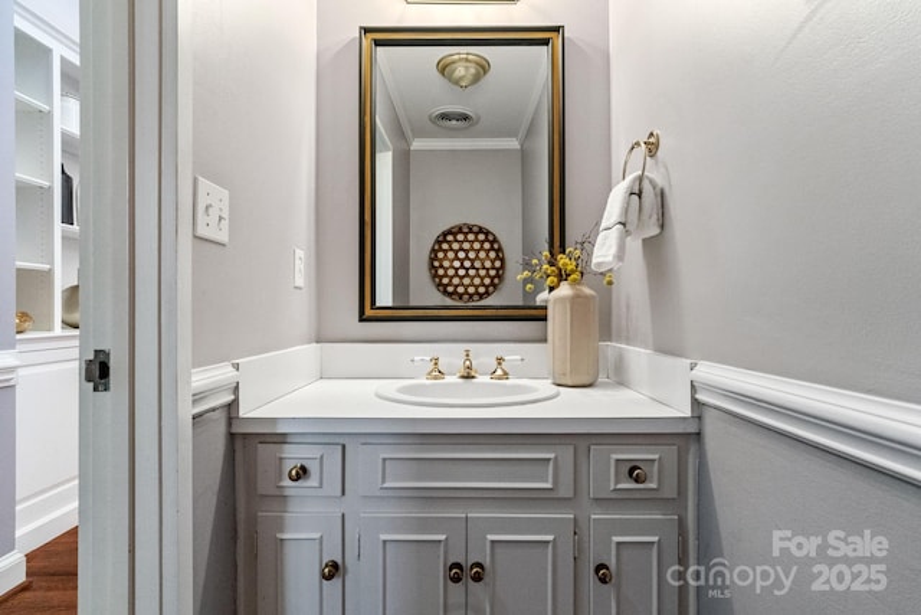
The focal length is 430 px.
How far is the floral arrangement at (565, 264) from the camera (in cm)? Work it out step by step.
Opposite edges: (519, 281), (612, 270)
True size ≈ 31.1 cm
Apparent size = sqrt((612 - 519)^2 + (281 - 270)^2) = 94 px
Depth = focal length * true size / apparent size = 430 * 31.1 / 94 = 142.3 cm
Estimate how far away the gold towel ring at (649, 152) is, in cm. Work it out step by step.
Opposite edges: (656, 130), (623, 180)
True size ≈ 15.6 cm
Apparent size = sqrt((656 - 623)^2 + (180 - 130)^2) = 60 px
Depth = focal length * true size / apparent size = 430 * 15.6 / 60 = 111.8 cm
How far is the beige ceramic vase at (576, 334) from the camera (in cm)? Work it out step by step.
Opposite edges: (572, 282), (572, 387)
True size ≈ 30.9 cm
Apparent size = 387 - 282 = 105 px
Depth = focal length * true size / apparent size = 430 * 30.9 / 105 = 126.5 cm
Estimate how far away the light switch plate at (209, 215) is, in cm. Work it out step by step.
Opposite edges: (211, 182), (211, 242)
True size ≈ 11.3 cm
Apparent size = 242 - 182 = 60 px
Depth = focal length * true size / apparent size = 430 * 11.3 / 60 = 81.0 cm
